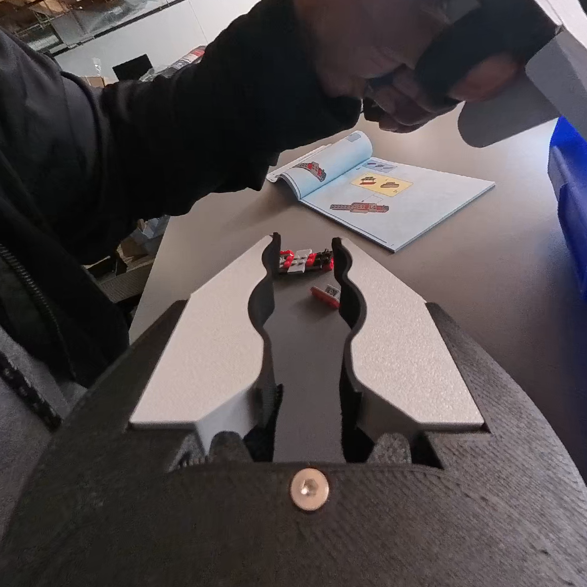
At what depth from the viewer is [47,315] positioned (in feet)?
0.718

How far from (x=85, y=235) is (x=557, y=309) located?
38.3cm

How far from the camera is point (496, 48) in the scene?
0.372 ft

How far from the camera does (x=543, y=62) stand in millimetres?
104

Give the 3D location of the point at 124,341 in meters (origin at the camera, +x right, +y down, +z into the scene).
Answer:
(-0.155, 0.041, 0.315)

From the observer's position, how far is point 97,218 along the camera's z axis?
310 millimetres

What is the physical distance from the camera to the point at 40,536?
0.176 ft

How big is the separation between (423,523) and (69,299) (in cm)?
26.6

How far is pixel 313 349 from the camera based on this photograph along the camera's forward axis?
235 millimetres

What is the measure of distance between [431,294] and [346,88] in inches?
5.91

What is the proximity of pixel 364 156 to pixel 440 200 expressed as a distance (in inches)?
6.63

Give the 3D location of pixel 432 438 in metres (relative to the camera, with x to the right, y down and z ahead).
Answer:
(0.027, 0.027, 0.063)

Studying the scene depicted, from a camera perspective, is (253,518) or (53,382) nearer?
(253,518)

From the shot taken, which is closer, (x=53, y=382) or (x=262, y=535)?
(x=262, y=535)

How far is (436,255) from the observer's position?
10.00 inches

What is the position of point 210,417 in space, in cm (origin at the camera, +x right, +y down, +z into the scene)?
(-1.6, 2.4, 6.8)

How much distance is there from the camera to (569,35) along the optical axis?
0.097m

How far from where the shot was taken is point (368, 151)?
16.80 inches

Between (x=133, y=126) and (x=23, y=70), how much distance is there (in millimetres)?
75

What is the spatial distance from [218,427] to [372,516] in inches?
1.29
